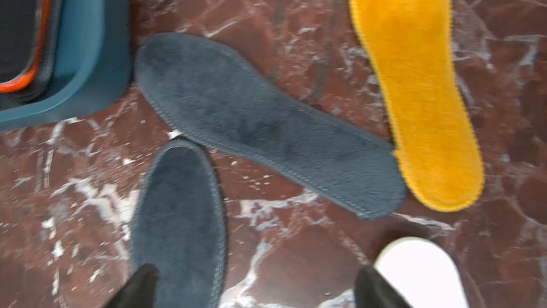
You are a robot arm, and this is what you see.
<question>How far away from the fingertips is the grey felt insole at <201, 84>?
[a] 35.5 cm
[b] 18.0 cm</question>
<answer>b</answer>
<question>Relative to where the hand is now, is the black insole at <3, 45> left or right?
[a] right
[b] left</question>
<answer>b</answer>
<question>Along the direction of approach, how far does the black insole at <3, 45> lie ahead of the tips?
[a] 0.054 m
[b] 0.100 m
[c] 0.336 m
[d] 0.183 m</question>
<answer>d</answer>
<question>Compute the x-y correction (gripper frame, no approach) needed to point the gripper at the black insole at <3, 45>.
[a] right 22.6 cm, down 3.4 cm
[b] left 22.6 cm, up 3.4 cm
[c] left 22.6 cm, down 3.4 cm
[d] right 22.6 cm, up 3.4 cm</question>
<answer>b</answer>
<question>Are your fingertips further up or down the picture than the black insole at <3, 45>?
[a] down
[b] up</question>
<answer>a</answer>
